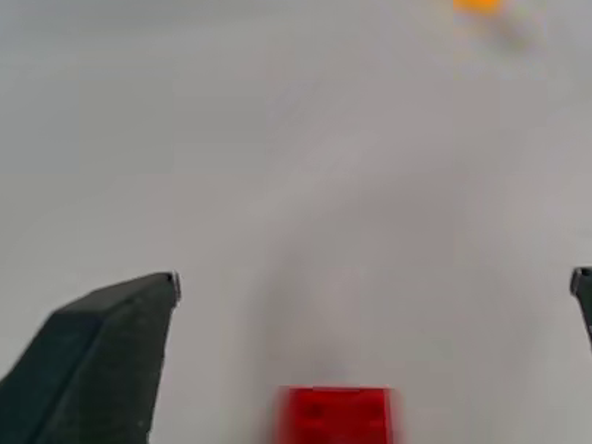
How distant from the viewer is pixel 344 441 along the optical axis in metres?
0.154

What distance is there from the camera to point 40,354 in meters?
0.068

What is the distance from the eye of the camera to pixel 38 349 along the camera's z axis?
2.72 inches

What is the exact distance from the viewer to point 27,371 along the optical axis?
2.59 inches

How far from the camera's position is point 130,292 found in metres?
0.086

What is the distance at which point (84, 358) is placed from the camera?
68mm

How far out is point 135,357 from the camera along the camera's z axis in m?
0.084
